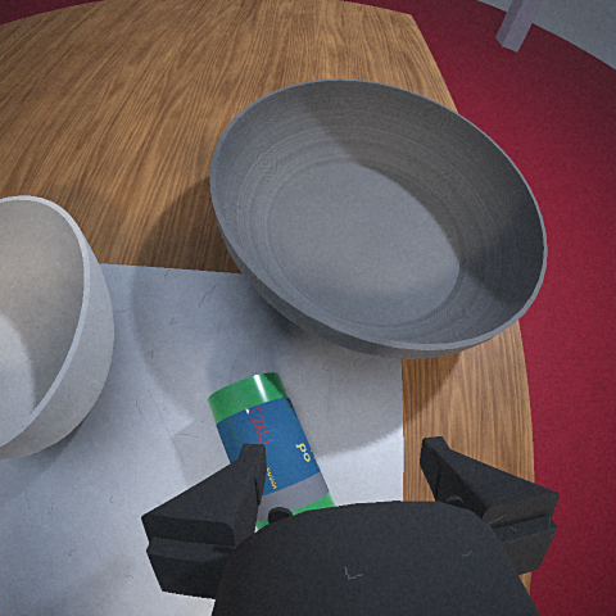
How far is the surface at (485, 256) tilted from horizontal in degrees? 44 deg
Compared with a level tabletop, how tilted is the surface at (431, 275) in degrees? 0 deg
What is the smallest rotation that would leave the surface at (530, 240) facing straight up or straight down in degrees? 83 deg
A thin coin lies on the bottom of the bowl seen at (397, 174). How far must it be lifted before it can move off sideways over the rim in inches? 2.6 inches
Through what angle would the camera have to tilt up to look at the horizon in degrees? 64 deg
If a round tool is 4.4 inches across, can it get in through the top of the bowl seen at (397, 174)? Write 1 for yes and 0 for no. 1
